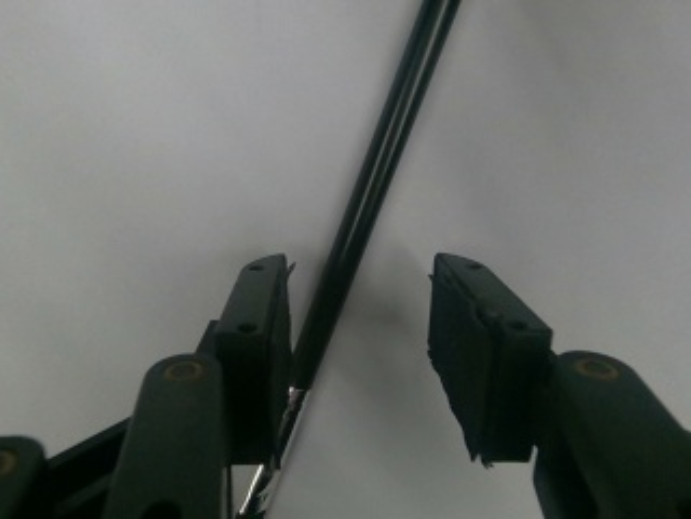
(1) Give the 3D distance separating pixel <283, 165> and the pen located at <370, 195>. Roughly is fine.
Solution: Roughly 0.02 m
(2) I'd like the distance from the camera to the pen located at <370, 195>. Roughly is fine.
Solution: Roughly 0.11 m
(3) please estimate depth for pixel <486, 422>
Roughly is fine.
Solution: Roughly 0.07 m
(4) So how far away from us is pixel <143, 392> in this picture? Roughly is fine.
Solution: Roughly 0.06 m
